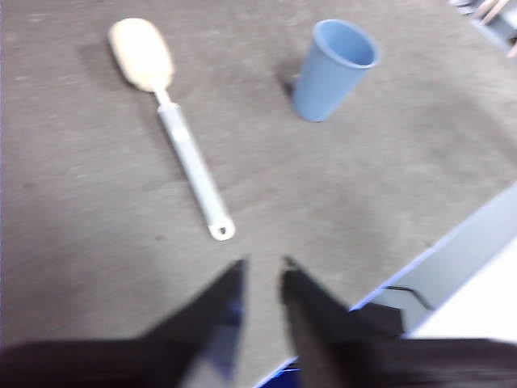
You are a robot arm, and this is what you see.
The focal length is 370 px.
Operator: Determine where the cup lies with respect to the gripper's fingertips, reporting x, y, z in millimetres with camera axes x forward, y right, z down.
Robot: (300, 72, -163)
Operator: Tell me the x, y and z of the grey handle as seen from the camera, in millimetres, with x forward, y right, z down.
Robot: (362, -44, 30)
